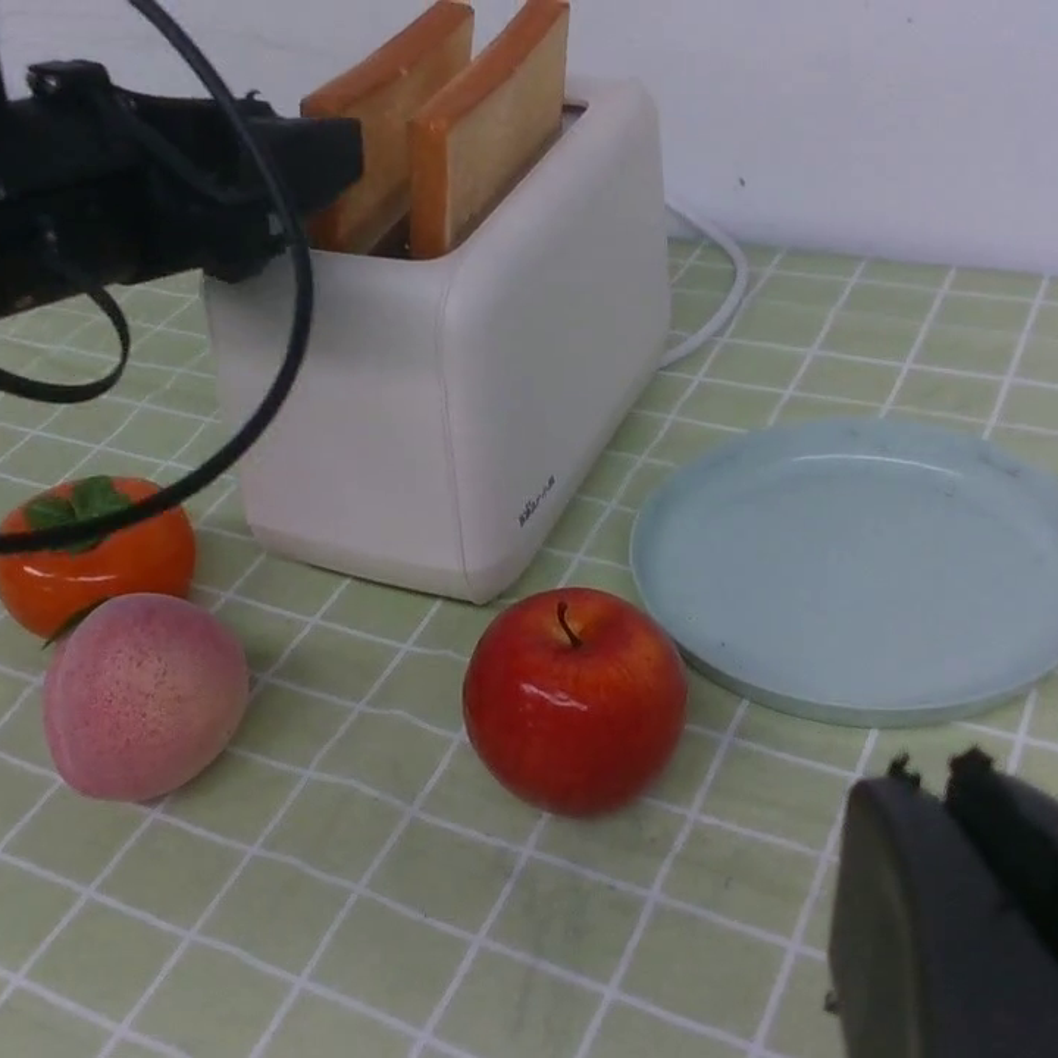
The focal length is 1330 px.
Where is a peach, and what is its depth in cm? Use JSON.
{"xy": [149, 670], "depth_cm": 49.2}
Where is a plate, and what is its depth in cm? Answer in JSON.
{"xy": [873, 563], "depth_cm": 57.1}
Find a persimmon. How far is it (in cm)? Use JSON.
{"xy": [58, 582], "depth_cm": 57.0}
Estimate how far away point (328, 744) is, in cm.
54.1
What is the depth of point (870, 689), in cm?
51.6
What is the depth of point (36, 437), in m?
0.764
